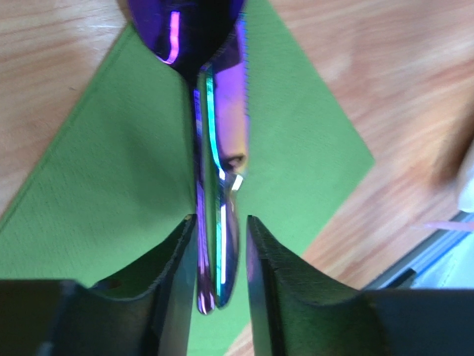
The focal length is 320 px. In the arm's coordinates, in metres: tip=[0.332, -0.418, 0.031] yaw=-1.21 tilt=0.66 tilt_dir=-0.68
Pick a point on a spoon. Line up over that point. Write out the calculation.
Spoon: at (185, 27)
Where the gripper would land: (208, 208)
Gap right in the picture ≈ -0.009 m
Gap up in the picture ≈ 0.081 m
Picture right, in the arm's axes = (cos(yaw), sin(yaw)) = (cos(-1.21), sin(-1.21)) = (0.353, -0.936)
Picture up, in the arm's axes = (-sin(yaw), cos(yaw)) = (0.936, 0.353)
Move = gap right × picture right + gap up × picture up = -0.009 × (0.353, -0.936) + 0.081 × (0.936, 0.353) = (0.073, 0.037) m
New position = tip + move = (0.332, -0.418) + (0.073, 0.037) = (0.405, -0.381) m
Distance to move = √(0.073² + 0.037²) = 0.082 m
Lined up already (within 0.02 m)? 0.082 ≥ 0.02, so no
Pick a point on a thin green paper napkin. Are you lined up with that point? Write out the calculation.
Thin green paper napkin: at (101, 203)
Where the gripper would land: (208, 208)
Gap right in the picture ≈ -0.047 m
Gap up in the picture ≈ 0.018 m
Picture right, in the arm's axes = (cos(yaw), sin(yaw)) = (cos(-1.21), sin(-1.21)) = (0.353, -0.936)
Picture up, in the arm's axes = (-sin(yaw), cos(yaw)) = (0.936, 0.353)
Move = gap right × picture right + gap up × picture up = -0.047 × (0.353, -0.936) + 0.018 × (0.936, 0.353) = (0.000, 0.050) m
New position = tip + move = (0.332, -0.418) + (0.000, 0.050) = (0.332, -0.368) m
Distance to move = √(0.000² + 0.050²) = 0.050 m
Lined up (within 0.02 m)? 0.050 ≥ 0.02, so no
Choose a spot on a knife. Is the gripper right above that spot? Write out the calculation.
Knife: at (226, 78)
Where the gripper would land: (208, 208)
Gap right in the picture ≈ 0.007 m
Gap up in the picture ≈ 0.062 m
Picture right, in the arm's axes = (cos(yaw), sin(yaw)) = (cos(-1.21), sin(-1.21)) = (0.353, -0.936)
Picture up, in the arm's axes = (-sin(yaw), cos(yaw)) = (0.936, 0.353)
Move = gap right × picture right + gap up × picture up = 0.007 × (0.353, -0.936) + 0.062 × (0.936, 0.353) = (0.061, 0.015) m
New position = tip + move = (0.332, -0.418) + (0.061, 0.015) = (0.393, -0.403) m
Distance to move = √(0.061² + 0.015²) = 0.063 m
Lined up (within 0.02 m)? 0.063 ≥ 0.02, so no
